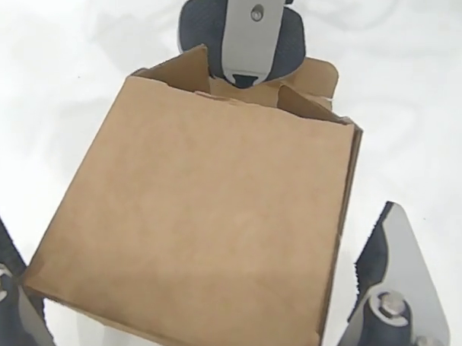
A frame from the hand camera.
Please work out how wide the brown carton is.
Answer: Approx. 79mm.
